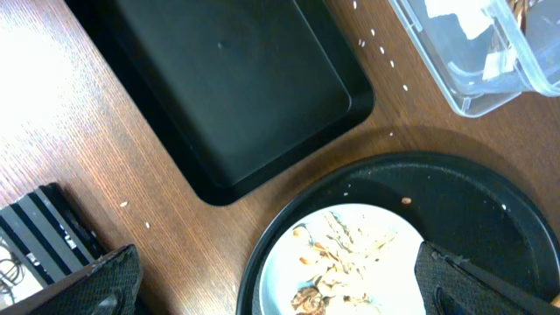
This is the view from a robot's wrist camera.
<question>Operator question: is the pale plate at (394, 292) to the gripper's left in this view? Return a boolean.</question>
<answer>False</answer>
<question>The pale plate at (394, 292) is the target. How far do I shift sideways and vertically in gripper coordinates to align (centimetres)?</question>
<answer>It's 12.7 cm to the right and 20.1 cm down in the gripper's frame.</answer>
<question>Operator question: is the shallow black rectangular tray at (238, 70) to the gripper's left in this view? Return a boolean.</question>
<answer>True</answer>
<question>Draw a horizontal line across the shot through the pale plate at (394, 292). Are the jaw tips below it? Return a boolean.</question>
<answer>False.</answer>
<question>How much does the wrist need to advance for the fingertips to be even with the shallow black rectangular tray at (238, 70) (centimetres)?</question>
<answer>That'd be 22.5 cm.</answer>
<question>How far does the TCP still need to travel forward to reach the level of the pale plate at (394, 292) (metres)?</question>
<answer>Something like 0.146 m.</answer>
